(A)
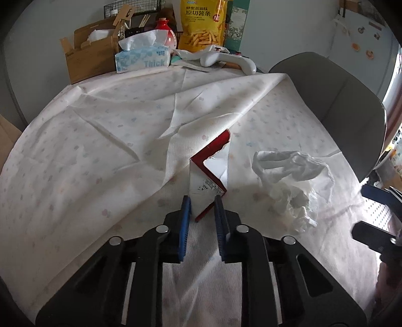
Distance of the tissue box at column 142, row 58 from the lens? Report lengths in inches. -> Around 12 inches.
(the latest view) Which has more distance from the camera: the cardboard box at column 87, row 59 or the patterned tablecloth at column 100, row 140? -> It's the cardboard box.
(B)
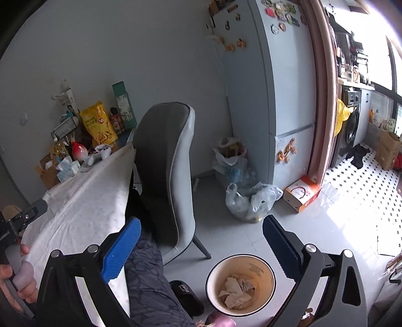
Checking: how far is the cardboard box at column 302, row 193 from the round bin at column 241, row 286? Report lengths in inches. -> Estimated: 31 inches.
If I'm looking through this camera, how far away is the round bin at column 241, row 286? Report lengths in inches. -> It's roughly 21 inches from the lens.
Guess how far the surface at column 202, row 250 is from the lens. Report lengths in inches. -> Estimated at 32 inches.
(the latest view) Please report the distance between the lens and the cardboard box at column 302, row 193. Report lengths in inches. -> About 38 inches.
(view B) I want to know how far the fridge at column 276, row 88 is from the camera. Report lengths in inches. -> Approximately 24 inches.
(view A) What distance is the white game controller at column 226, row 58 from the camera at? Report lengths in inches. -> 14 inches from the camera.
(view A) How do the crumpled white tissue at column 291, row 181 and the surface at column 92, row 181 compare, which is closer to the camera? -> It's the crumpled white tissue at column 291, row 181.
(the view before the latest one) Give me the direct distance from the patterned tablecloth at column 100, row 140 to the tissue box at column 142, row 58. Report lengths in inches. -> Roughly 10 inches.
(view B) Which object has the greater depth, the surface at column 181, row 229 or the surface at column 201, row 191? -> That would be the surface at column 201, row 191.
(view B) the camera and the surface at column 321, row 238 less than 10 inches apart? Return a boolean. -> false
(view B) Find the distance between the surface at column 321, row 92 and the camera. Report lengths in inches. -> About 26 inches from the camera.
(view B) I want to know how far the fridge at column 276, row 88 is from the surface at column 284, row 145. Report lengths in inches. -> Just about 14 inches.
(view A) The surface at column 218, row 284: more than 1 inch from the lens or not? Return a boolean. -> true
